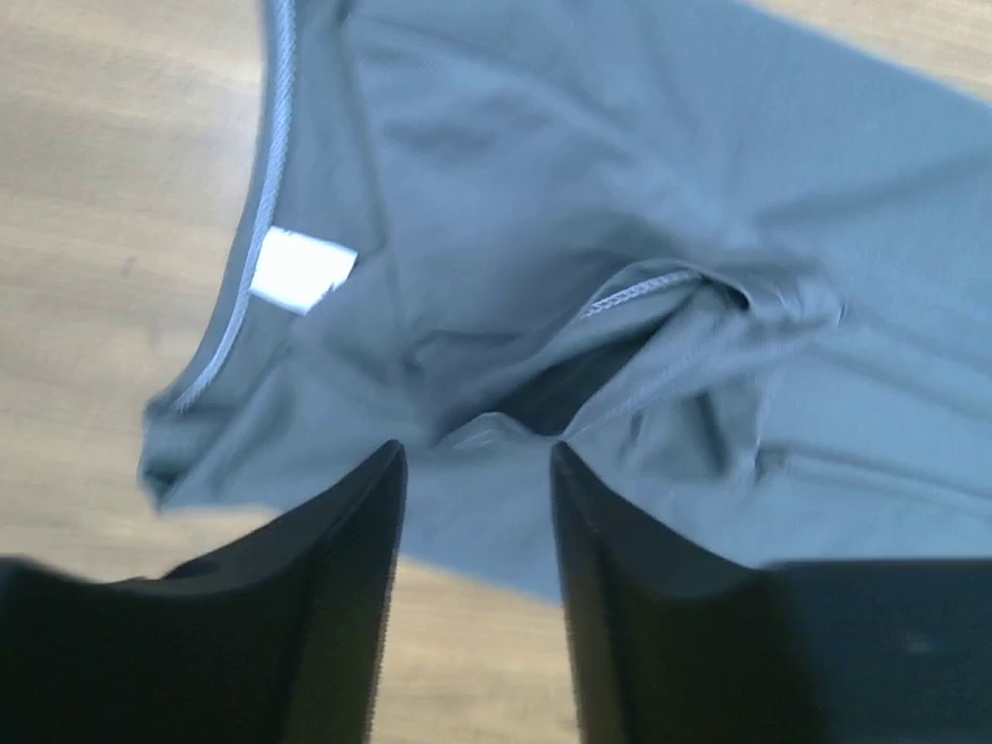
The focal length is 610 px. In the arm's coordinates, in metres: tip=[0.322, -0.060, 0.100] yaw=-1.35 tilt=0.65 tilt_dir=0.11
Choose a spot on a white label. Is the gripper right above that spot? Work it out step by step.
White label: pixel (299, 268)
Where the gripper would land: (464, 376)
Offset right in the image ~ -0.058 m
Offset up in the image ~ 0.041 m
Image right, in the arm's axes = (cos(yaw), sin(yaw)) = (cos(-1.35), sin(-1.35)) = (0.219, -0.976)
Image up, in the arm's axes = (-sin(yaw), cos(yaw)) = (0.976, 0.219)
Move = offset right * image right + offset up * image up = -0.058 * (0.219, -0.976) + 0.041 * (0.976, 0.219) = (0.027, 0.066) m
New position = tip + move = (0.322, -0.060) + (0.027, 0.066) = (0.349, 0.006) m
Length of the move = sqrt(0.027**2 + 0.066**2) = 0.071 m
Lined up (within 0.02 m)? 0.071 >= 0.02, so no
